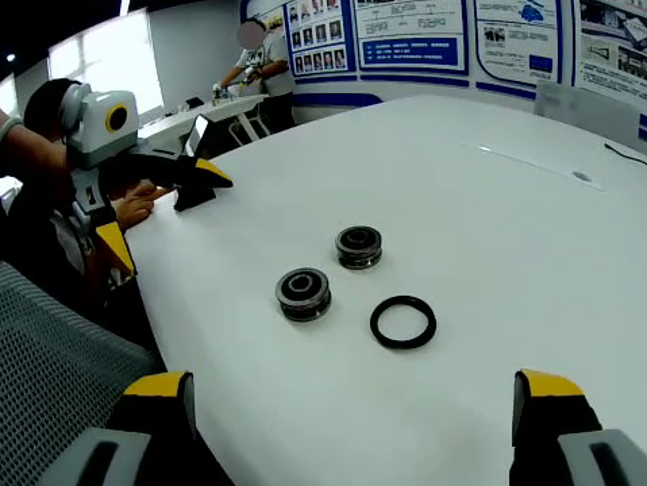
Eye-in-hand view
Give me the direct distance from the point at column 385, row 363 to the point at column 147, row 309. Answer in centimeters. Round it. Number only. 23
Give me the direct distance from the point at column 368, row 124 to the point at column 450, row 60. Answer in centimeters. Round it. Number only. 183
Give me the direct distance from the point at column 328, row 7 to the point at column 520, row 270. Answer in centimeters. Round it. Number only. 318
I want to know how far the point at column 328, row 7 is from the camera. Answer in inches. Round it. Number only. 87
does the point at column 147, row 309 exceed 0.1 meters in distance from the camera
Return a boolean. True
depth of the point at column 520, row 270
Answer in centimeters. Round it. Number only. 21
